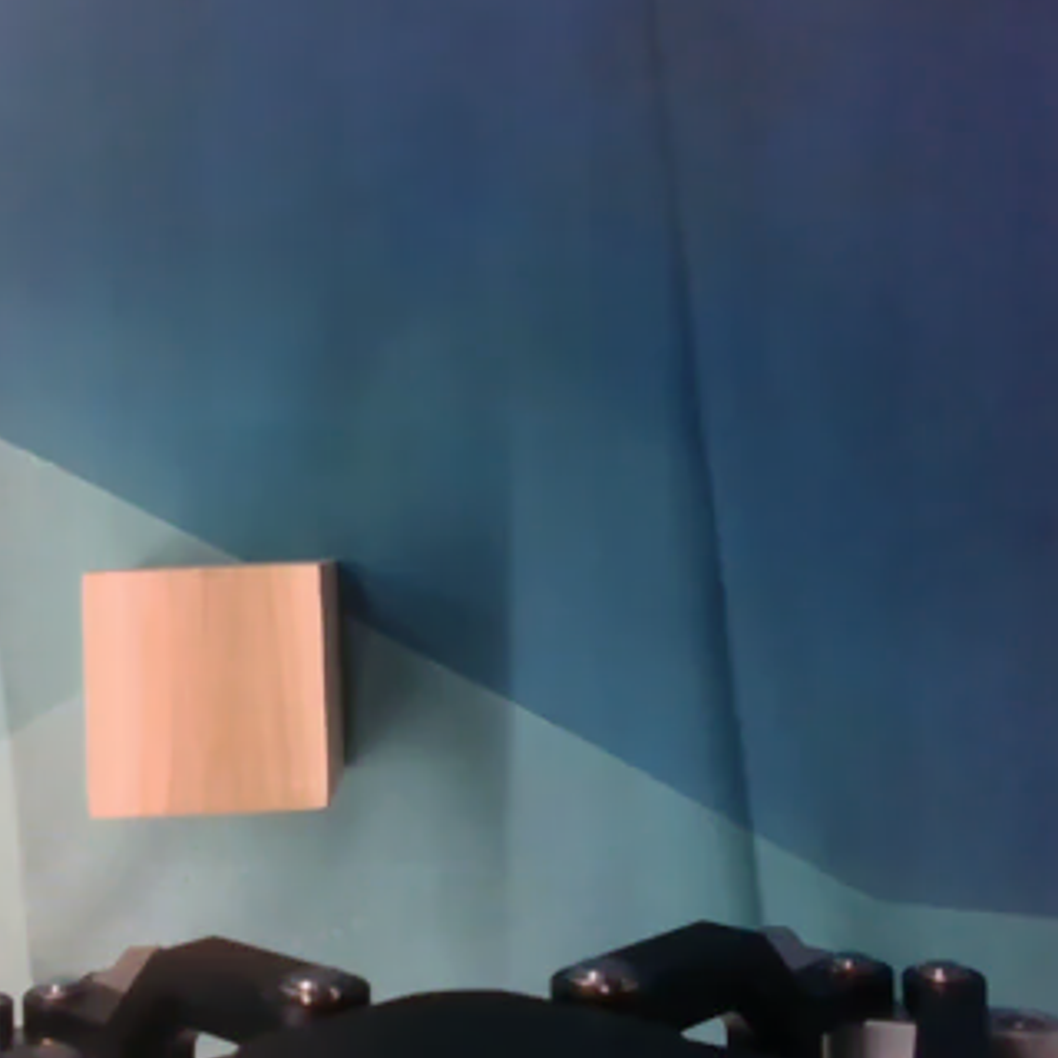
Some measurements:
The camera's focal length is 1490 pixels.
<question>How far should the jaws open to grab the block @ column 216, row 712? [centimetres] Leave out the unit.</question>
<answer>6.0</answer>
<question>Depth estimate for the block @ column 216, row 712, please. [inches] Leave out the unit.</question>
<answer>14.2</answer>
